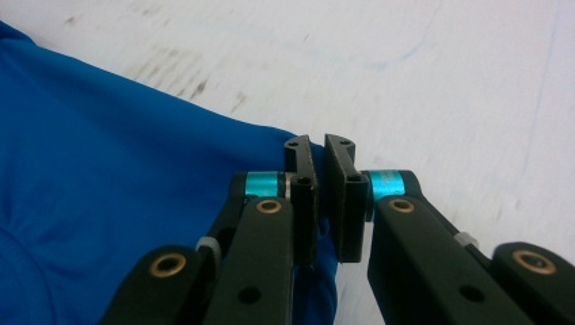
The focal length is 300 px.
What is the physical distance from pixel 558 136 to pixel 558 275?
5.24 inches

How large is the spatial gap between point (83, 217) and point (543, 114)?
246 millimetres

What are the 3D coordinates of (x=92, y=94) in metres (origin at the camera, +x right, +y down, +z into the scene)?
(-0.122, -0.043, 0.184)

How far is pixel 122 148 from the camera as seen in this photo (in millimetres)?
168

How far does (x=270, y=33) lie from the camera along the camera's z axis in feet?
0.728

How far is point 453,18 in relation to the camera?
8.04 inches

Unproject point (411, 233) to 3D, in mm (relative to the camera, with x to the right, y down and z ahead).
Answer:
(26, 15, 62)

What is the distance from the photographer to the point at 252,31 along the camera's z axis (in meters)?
0.226

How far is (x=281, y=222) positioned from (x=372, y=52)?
167mm

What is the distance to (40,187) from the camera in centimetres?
16.7

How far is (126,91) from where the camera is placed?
0.175 meters

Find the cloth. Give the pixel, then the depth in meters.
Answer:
[101,176], 0.163 meters

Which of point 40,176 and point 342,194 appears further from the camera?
point 40,176

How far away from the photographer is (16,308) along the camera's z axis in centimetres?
12.2

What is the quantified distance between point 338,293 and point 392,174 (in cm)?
5.6

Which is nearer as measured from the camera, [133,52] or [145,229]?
[145,229]

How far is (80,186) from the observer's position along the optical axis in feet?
0.533

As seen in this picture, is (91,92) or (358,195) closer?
(358,195)
